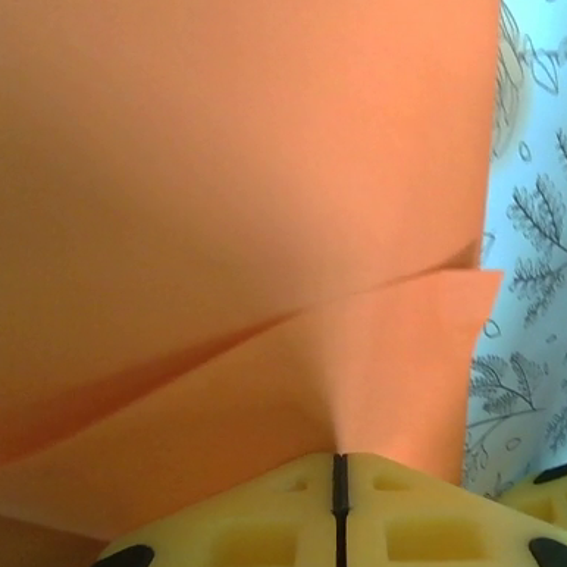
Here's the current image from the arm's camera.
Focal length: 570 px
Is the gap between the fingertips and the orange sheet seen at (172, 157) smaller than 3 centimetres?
no

